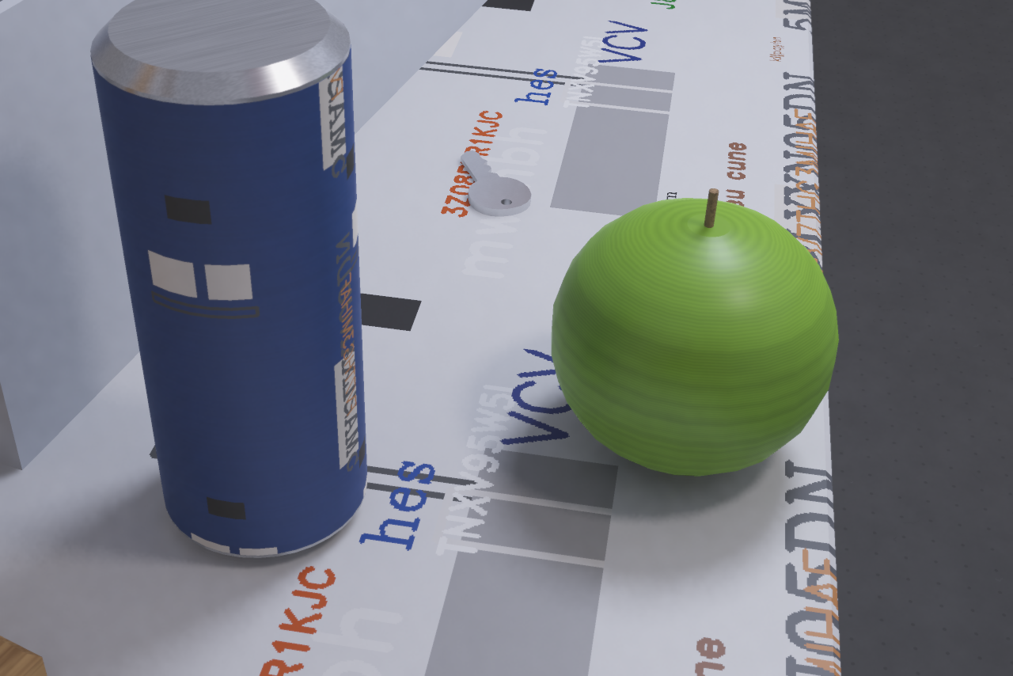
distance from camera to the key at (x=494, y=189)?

Around 48.0 centimeters.

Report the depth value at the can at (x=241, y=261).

The camera is 27.8 centimeters from the can at (x=241, y=261).

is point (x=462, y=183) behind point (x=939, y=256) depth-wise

no

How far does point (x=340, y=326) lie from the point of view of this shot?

Somewhere near 30.5 centimeters.

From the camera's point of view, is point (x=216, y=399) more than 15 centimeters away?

yes

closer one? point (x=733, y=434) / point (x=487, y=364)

That's point (x=733, y=434).

